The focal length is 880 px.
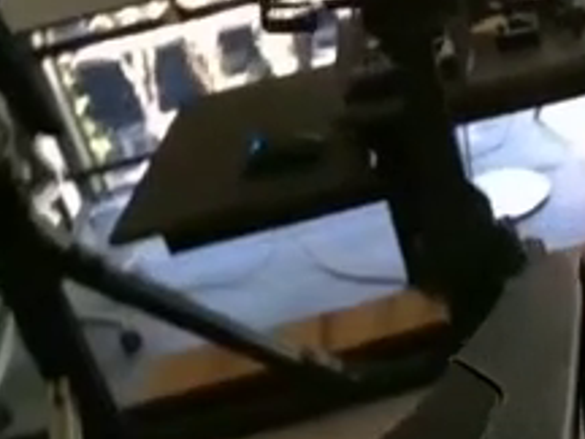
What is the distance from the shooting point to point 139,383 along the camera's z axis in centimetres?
98.3

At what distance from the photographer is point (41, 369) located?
84.2cm

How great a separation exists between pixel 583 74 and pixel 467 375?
1.125 metres

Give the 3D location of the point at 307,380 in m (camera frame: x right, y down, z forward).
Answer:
(0.019, 0.149, 0.854)

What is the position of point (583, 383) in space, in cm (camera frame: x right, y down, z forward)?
(2.9, 1.7, 8.5)

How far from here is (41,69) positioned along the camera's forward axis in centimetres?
360.2

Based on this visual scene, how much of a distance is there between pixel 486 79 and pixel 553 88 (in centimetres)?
9.2

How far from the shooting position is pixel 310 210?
119.6 cm

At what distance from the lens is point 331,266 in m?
2.933

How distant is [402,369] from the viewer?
839 millimetres

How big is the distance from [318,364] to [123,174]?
297.8 cm

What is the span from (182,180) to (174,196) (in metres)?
0.055

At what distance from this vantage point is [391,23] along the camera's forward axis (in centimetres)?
47.9

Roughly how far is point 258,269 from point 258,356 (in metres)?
2.246

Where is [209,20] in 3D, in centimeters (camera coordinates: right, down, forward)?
(-30.1, -76.9, 348.2)

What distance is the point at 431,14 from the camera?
0.459 m

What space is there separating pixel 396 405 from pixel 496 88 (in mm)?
489

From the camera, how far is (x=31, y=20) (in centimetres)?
338.0
